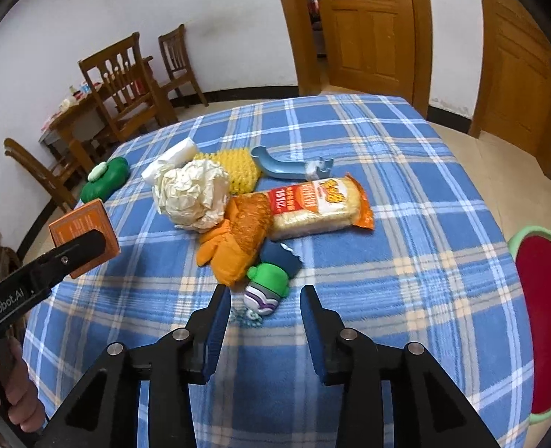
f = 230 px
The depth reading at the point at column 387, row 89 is 55.5 inches.
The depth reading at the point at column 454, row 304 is 4.2 inches.
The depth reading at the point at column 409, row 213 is 6.1 inches.
